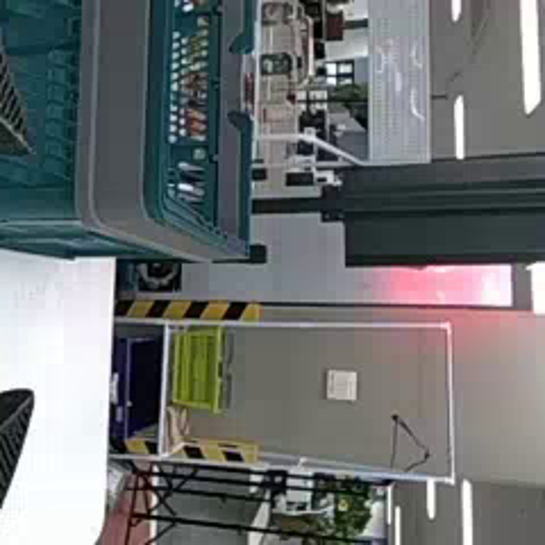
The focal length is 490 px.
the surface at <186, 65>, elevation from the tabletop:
15.8 centimeters
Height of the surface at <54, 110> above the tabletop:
16.1 centimeters
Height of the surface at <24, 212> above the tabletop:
14.4 centimeters
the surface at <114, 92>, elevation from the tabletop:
21.2 centimeters
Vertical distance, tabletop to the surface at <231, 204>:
22.5 centimeters
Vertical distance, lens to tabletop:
34.9 centimeters
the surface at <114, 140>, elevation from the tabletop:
21.3 centimeters
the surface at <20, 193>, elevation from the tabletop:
14.3 centimeters
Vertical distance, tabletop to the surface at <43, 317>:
0.0 centimeters
